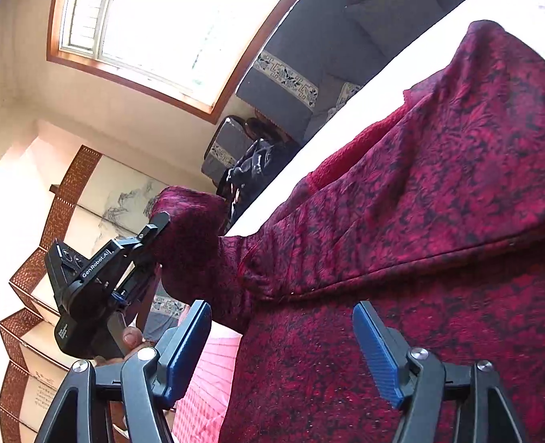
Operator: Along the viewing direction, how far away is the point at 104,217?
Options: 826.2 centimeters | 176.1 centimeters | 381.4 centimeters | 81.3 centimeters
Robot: 176.1 centimeters
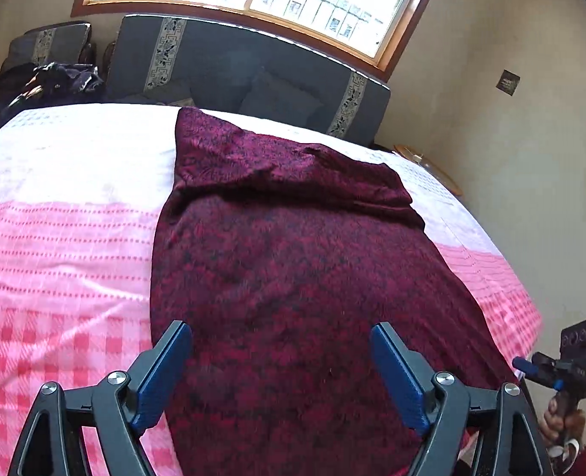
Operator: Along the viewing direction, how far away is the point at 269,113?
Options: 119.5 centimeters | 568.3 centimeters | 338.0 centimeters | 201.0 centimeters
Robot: 119.5 centimeters
